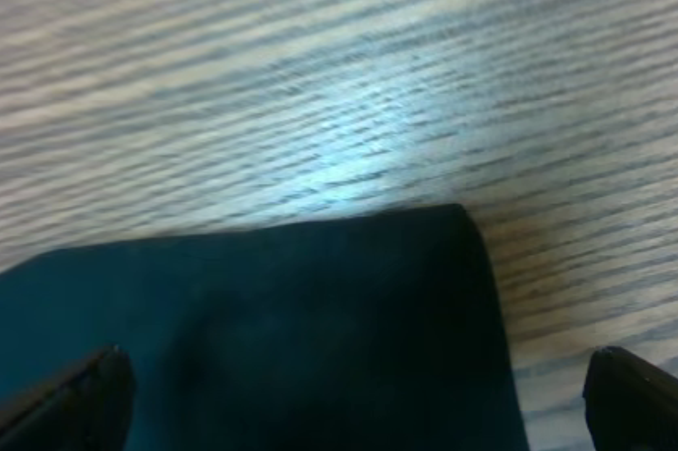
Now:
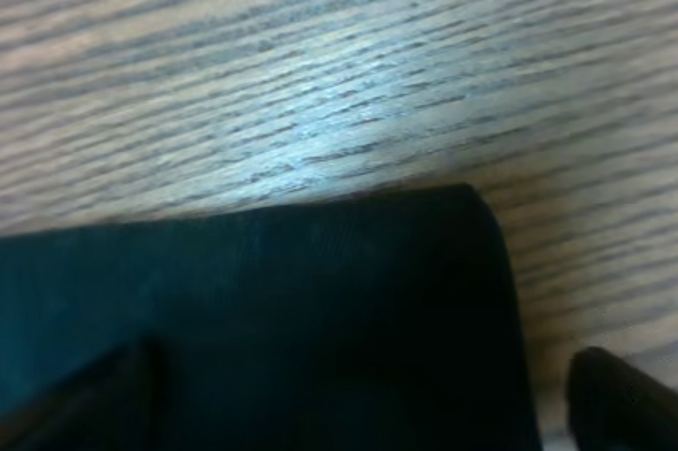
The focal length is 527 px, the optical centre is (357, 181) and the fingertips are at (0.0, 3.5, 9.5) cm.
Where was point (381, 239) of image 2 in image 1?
[387, 250]
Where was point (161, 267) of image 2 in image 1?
[208, 272]
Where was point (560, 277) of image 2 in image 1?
[538, 281]
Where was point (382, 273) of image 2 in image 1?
[390, 277]
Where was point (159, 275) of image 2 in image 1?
[207, 278]
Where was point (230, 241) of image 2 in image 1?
[265, 251]
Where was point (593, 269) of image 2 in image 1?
[565, 274]
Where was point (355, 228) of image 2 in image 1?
[366, 241]
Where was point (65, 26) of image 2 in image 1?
[129, 75]
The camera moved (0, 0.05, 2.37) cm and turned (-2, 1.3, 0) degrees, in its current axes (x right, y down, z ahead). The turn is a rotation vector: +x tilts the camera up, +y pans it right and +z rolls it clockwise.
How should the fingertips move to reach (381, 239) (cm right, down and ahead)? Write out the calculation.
In image 1: (387, 250)
Lens distortion: small
Corrected for the turn = (387, 250) rotated by (2, -1.3, 0) degrees = (375, 231)
Shift in y = 231 - 239 = -8 px, too small to triangulate
Depth ≈ 10.2 cm
Right of the camera = (x - centre x) × depth / focal length = (381 - 357) × 10.2 / 527 = 0.5 cm
Down from the camera = (y - centre y) × depth / focal length = (239 - 181) × 10.2 / 527 = 1.1 cm
Offset = (right, down, depth) - fingertips = (0.5, 1.1, 10.2) - (0.0, 3.5, 9.5) = (0.5, -2.4, 0.7) cm
Would closing now pinch that exact spot? no
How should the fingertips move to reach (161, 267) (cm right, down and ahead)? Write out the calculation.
In image 1: (208, 272)
Lens distortion: small
Corrected for the turn = (208, 272) rotated by (2, -1.3, 0) degrees = (196, 254)
Shift in x = 196 - 161 = 35 px
Pixels from centre = 196 - 357 = -161 px
Depth = (focal length × move right - pixels from centre × move ahead) / shift = (527 × 0 - (-161) × 2.37) / 35 = (0 - (-381.57)) / 35 = 381.57 / 35 = 10.9 cm
Right of the camera = (x - centre x) × depth / focal length = (161 - 357) × 10.9 / 527 = -4.1 cm
Down from the camera = (y - centre y) × depth / focal length = (267 - 181) × 10.9 / 527 = 1.8 cm
Offset = (right, down, depth) - fingertips = (-4.1, 1.8, 10.9) - (0.0, 3.5, 9.5) = (-4.1, -1.7, 1.4) cm
Would closing now pinch that exact spot? no
